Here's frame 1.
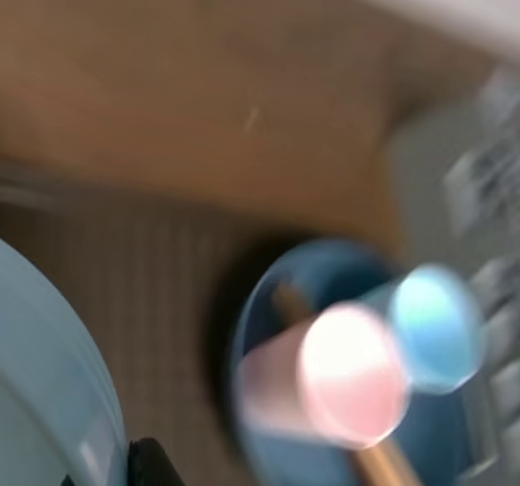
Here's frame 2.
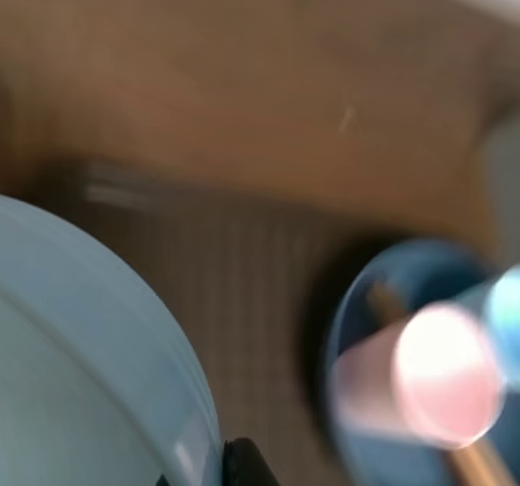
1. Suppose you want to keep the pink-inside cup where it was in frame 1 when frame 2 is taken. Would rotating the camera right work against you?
no
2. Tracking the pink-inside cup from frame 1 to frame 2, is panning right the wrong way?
no
